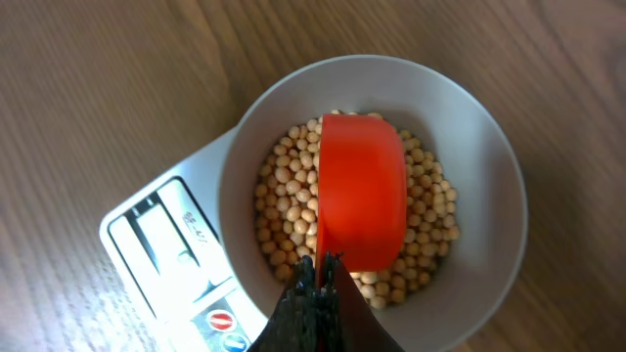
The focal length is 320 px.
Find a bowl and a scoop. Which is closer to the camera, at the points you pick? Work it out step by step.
Bowl: at (364, 83), depth ≈ 14.7 cm
Scoop: at (362, 196), depth ≈ 10.3 cm
Comparison: 10.3 < 14.7
Closer: scoop
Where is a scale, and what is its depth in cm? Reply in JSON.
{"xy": [159, 229], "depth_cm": 18.4}
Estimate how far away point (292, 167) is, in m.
0.153
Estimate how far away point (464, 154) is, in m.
0.147
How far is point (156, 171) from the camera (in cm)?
20.9
